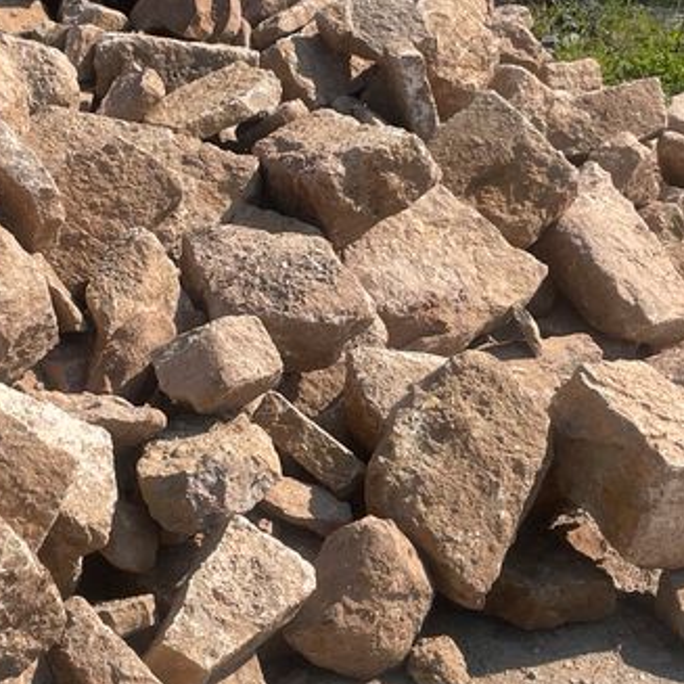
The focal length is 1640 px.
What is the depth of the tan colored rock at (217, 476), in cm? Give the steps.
Opposite edges: (142, 503), (274, 448)
True size ≈ 30.0 cm
Size in pixels = √((274 - 142)² + (503 - 448)²) = 143 px
Distance = focal length · true size / size in pixels = 1640 · 30.0 / 143 = 344.1 cm
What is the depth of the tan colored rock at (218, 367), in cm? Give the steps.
Opposite edges: (154, 367), (283, 367)
True size ≈ 28.2 cm
Size in pixels = 283 - 154 = 129 px
Distance = focal length · true size / size in pixels = 1640 · 28.2 / 129 = 358.5 cm
